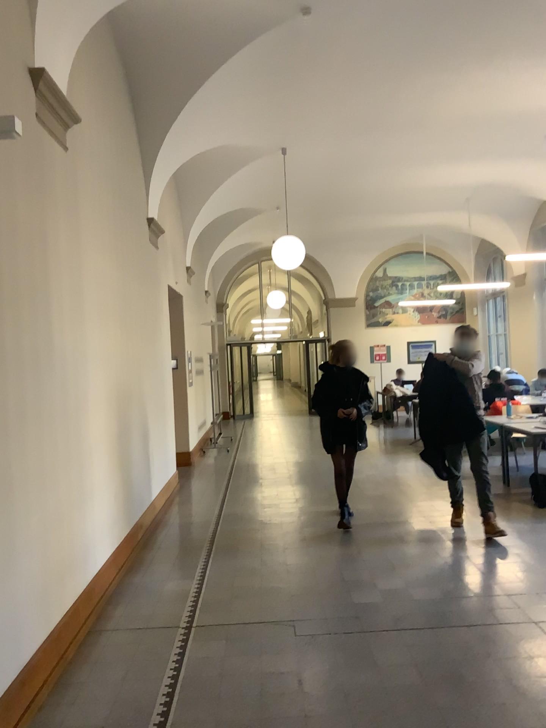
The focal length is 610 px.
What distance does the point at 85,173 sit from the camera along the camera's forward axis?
14.1 feet

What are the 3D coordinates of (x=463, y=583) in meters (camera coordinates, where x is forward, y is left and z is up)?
(4.12, -1.31, -1.55)

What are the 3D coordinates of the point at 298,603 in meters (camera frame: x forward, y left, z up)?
(3.94, -0.17, -1.61)

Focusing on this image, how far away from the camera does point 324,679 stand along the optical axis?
2.99 metres

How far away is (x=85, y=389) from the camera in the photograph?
399 cm

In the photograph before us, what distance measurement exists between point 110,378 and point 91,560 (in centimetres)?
139

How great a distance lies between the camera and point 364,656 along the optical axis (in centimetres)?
319

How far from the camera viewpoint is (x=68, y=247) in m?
3.75

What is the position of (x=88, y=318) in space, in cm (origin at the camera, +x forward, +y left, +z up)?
(412, 125, 26)

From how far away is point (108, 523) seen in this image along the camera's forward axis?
452 centimetres

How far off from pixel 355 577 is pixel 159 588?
1.40 m

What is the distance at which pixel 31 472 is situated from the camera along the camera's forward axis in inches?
118

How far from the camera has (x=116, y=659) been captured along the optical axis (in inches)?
129

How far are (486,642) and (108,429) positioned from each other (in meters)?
2.91

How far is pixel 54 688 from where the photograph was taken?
3037 millimetres

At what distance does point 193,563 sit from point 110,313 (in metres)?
2.08

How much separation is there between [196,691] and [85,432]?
1.74 m
